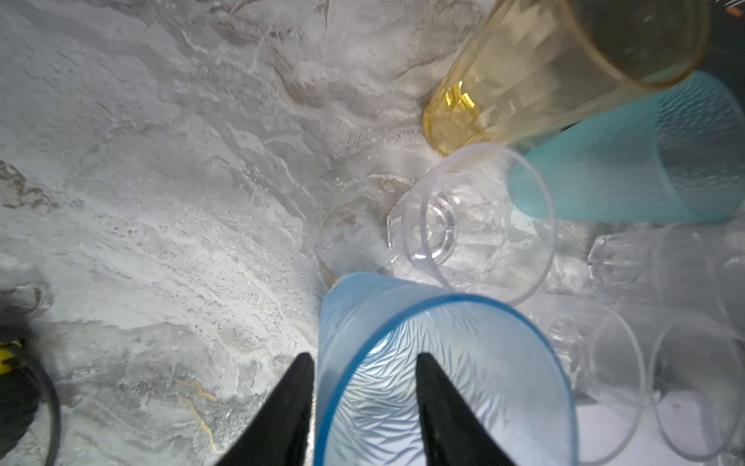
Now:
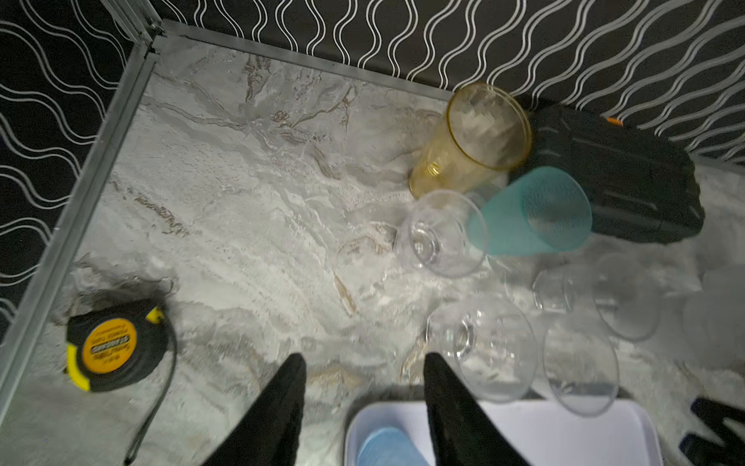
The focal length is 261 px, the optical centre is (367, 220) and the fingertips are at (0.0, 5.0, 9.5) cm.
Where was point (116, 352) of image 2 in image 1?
out of view
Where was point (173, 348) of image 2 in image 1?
[51, 400]
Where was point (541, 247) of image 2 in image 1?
[666, 214]
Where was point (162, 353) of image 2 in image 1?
[30, 412]
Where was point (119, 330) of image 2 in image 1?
out of view
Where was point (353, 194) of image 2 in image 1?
[342, 132]
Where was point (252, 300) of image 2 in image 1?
[187, 309]
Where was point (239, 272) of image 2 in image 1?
[161, 266]
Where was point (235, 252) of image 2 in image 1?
[150, 234]
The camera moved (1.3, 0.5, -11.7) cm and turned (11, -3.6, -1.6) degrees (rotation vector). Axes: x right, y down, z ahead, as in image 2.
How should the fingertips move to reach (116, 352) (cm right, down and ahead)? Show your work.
Same point in image 1: out of view, so can't triangulate
Estimated depth ~ 23.2 cm
Right of the camera ~ -22.3 cm
Down from the camera ~ 11.0 cm
Offset = (right, down, depth) - fingertips = (-22.3, 11.0, 23.2) - (0.0, 5.0, 9.5) = (-22.3, 6.0, 13.7) cm
Between the fingers? no
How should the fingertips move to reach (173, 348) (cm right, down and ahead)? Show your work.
Same point in image 1: (51, 400)
Lens distortion: small
Without the rotation = (51, 400) rotated by (-11, 3.6, 1.6) degrees = (37, 457)
Disparity in x = 37 - 173 = -136 px
Pixels from centre = 37 - 367 = -330 px
Depth = (focal length * move right - pixels from centre * move ahead) / disparity = (261 * 1.3 - (-330) * (-11.7)) / (-136) = (339.3 - 3861) / (-136) = -3521.7 / (-136) = 25.9 cm
Right of the camera ~ -19.2 cm
Down from the camera ~ 12.0 cm
Offset = (right, down, depth) - fingertips = (-19.2, 12.0, 25.9) - (0.0, 5.0, 9.5) = (-19.2, 7.0, 16.4) cm
Between the fingers? no
